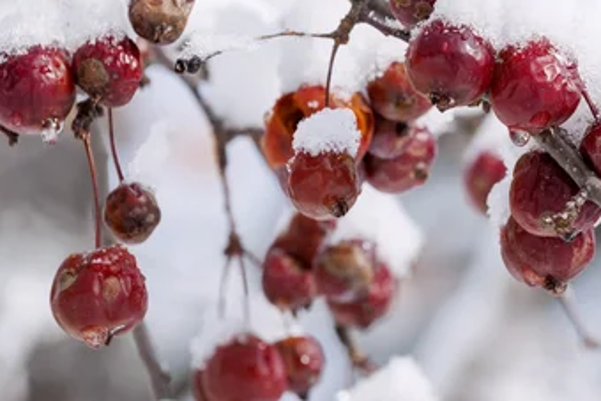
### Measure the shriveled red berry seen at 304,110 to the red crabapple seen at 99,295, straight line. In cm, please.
3.8

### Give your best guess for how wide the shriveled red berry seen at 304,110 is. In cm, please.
1.5

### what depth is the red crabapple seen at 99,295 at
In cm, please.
19.0

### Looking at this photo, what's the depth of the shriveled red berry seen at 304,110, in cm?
20.8

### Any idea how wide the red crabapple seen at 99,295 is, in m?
0.012

